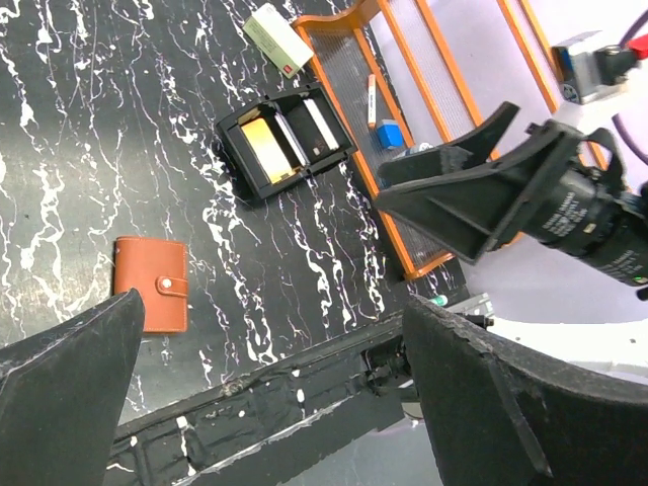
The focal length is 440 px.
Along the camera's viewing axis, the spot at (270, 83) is 70.8 centimeters out.
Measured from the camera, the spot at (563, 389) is 7.2 centimeters away.
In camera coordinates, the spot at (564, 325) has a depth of 59.2 centimeters.
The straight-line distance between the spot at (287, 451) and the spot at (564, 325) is 38.7 centimeters.
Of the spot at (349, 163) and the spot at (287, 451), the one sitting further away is the spot at (349, 163).
